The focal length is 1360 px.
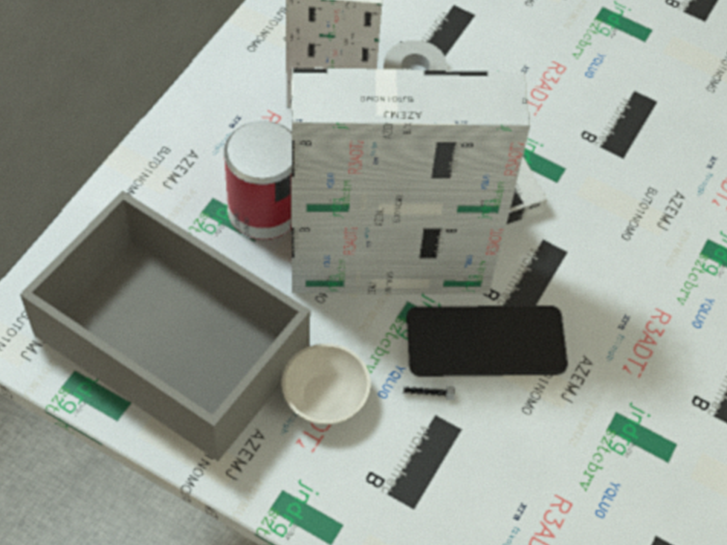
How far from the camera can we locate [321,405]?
4.229 feet

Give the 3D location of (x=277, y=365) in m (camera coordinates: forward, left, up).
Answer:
(1.257, 0.079, -0.085)

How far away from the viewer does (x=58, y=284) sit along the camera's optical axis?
1.288 m

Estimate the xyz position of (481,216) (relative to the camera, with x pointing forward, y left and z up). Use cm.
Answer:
(123.6, -10.8, 5.2)

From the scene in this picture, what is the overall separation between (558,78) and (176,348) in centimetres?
52.8

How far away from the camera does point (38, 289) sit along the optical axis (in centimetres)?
125.9

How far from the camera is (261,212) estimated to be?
1.335 m

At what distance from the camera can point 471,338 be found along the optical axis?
1327 mm

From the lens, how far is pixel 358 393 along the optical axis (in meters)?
1.288

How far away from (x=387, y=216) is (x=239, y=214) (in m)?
0.188

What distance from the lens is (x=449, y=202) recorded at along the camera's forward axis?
1215 mm

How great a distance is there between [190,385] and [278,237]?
185mm

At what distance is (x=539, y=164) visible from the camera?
56.94 inches

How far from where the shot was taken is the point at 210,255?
1281 millimetres

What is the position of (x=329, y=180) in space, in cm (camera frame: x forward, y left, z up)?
(118.2, 3.0, 8.0)
